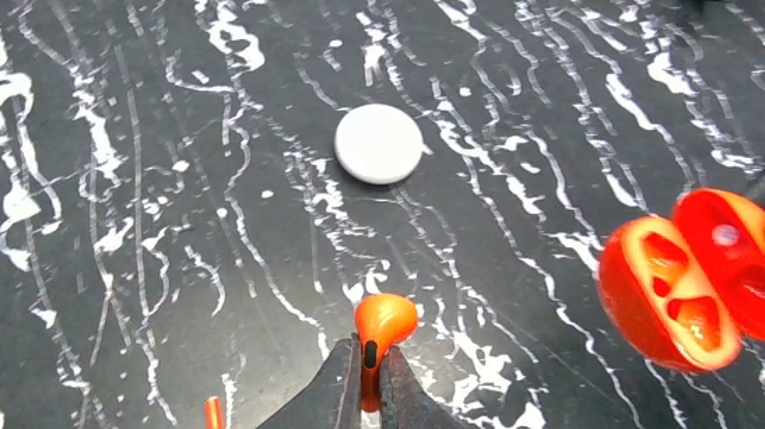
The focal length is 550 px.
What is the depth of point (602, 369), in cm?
30.1
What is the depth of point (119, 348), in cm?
25.3
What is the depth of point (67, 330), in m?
0.251
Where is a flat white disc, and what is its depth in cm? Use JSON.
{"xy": [379, 144], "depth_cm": 31.2}
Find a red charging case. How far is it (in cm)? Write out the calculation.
Pixel: (699, 278)
Edge pixels: (669, 220), (735, 355)
Size in the image = √((735 - 669)² + (355 - 220)²) = 150 px
Physical size ≈ 4.3 cm
Distance from the camera = focal length × physical size / size in the image = 550 × 4.3 / 150 = 15.8 cm
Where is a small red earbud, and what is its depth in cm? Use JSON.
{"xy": [388, 319], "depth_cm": 13.8}
